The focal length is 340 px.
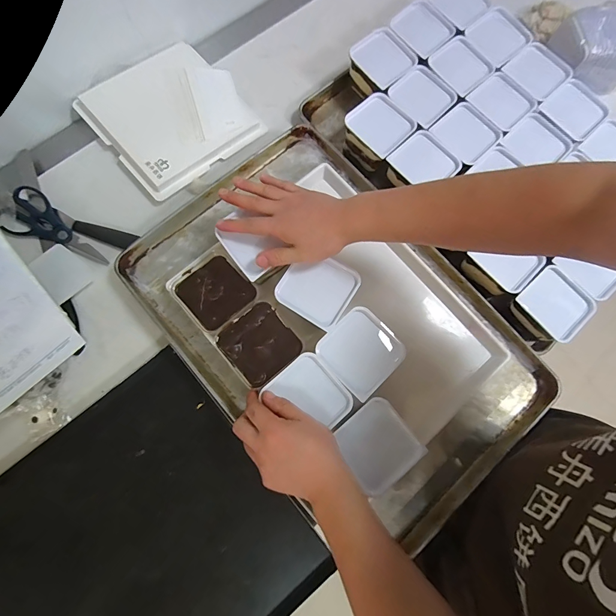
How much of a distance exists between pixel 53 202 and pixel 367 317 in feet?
1.782

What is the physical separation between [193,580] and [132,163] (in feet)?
2.082

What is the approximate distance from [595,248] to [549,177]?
0.241ft

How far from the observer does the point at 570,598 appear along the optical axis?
23.8 centimetres

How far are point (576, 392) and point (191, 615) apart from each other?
67.9cm

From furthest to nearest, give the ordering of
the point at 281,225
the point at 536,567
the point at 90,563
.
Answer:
the point at 90,563 → the point at 281,225 → the point at 536,567

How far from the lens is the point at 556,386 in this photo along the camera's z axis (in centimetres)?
51.7

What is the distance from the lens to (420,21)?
24.38 inches

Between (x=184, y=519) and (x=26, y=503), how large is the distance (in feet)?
0.734

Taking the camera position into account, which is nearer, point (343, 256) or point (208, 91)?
point (343, 256)

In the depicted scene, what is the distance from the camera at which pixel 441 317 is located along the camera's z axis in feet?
1.792

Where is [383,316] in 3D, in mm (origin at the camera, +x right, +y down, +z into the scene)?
(118, 13, 530)

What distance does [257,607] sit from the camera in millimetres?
449

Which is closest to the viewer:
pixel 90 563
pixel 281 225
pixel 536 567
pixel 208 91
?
pixel 536 567

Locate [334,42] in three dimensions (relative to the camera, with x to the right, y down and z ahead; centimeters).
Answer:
(5.2, -52.6, 67.4)

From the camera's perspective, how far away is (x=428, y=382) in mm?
520

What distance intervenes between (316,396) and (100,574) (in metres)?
0.391

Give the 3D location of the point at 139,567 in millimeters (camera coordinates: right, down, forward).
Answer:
(-233, 358, 471)

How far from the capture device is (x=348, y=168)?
0.574 metres

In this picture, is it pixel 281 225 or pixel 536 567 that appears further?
pixel 281 225

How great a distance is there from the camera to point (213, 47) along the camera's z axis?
67.2 centimetres

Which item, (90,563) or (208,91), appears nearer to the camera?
(90,563)

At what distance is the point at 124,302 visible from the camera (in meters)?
0.551
